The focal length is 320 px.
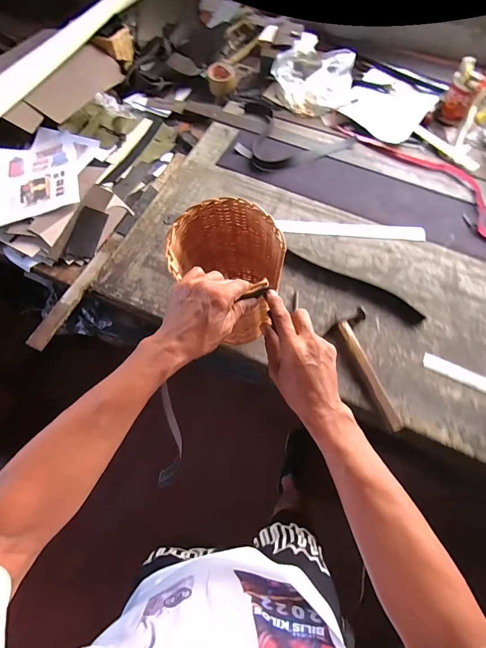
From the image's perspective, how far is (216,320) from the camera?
348mm

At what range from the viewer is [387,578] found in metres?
0.309

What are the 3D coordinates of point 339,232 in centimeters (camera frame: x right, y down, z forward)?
(23.8, -22.5, 80.1)

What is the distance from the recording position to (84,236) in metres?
0.816

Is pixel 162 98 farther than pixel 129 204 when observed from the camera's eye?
Yes

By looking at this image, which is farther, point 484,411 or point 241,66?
point 241,66

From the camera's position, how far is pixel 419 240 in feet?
2.597

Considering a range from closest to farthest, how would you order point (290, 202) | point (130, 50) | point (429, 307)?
point (429, 307) → point (290, 202) → point (130, 50)

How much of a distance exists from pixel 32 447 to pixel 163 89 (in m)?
1.162

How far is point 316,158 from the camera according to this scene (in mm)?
905

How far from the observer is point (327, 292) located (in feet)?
2.403

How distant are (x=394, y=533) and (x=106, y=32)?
60.65 inches

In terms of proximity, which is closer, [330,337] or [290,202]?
[330,337]

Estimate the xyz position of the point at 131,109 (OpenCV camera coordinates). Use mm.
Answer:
(-354, -679, 1024)

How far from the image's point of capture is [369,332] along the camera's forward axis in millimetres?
686

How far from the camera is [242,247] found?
0.542 m

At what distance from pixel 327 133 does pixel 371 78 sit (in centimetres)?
31.9

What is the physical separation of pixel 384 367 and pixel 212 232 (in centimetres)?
43.1

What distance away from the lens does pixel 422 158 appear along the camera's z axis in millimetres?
909

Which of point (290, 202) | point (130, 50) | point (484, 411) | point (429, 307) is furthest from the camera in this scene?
point (130, 50)

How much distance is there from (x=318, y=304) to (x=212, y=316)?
1.394 ft

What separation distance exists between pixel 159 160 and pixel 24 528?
3.042 ft

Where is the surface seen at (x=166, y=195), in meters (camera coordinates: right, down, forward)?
(-0.206, -0.345, 0.865)
